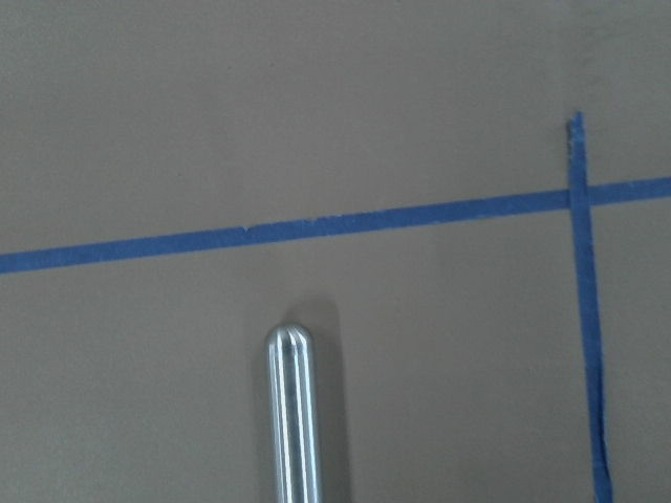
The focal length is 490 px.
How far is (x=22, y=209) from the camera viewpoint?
0.249 m

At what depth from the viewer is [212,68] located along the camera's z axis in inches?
9.51

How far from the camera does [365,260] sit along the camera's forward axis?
24.6 centimetres

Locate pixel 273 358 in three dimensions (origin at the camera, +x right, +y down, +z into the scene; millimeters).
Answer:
(-31, 51, 239)

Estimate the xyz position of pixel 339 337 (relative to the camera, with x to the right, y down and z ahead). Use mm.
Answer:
(2, 43, 249)

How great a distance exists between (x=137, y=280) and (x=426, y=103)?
170 mm

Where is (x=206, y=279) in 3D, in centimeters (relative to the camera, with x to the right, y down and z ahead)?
(-6.6, 1.3, 24.9)

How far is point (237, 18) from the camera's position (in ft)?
0.786

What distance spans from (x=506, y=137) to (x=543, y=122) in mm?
19

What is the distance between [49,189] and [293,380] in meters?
0.157

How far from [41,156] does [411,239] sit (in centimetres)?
19.2

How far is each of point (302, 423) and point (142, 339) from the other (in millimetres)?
93

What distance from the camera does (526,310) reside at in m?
0.246

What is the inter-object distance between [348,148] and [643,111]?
0.145m

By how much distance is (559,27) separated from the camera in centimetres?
23.6

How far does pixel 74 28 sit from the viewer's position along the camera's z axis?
0.242 meters

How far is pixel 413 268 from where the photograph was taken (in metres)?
0.246

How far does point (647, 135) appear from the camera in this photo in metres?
0.238
